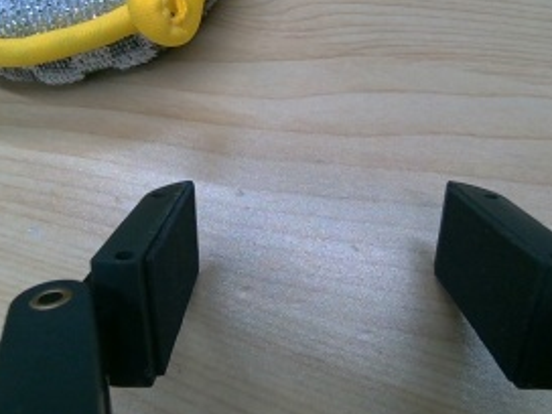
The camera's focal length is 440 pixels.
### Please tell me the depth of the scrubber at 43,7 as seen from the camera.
about 4.5 inches

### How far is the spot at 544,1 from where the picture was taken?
about 6.0 inches

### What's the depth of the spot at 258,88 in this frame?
about 5.4 inches

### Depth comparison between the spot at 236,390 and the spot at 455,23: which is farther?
the spot at 455,23

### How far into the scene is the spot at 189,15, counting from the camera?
about 4.1 inches

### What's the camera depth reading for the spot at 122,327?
about 2.6 inches

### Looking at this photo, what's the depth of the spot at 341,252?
about 4.3 inches

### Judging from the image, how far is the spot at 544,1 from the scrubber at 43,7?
about 6.4 inches

